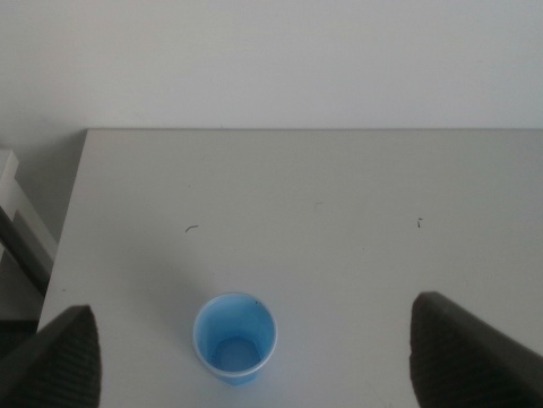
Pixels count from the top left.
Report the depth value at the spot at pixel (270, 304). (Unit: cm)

52.5

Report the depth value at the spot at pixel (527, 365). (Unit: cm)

8.5

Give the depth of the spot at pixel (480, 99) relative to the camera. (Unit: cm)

62.7

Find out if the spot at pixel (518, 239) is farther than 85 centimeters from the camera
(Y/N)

N

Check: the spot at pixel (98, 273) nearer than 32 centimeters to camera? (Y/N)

N

